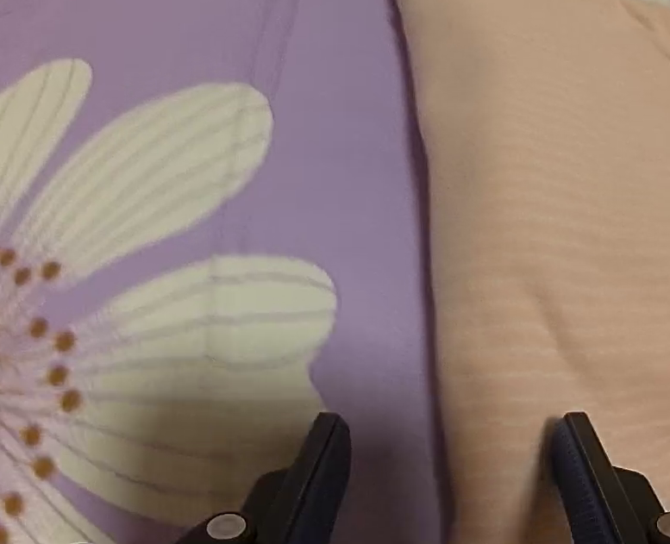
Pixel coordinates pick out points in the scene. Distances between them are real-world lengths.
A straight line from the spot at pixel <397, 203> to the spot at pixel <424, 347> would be 1.9 in long.
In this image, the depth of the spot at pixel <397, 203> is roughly 6.6 in.
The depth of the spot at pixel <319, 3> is 8.7 in.
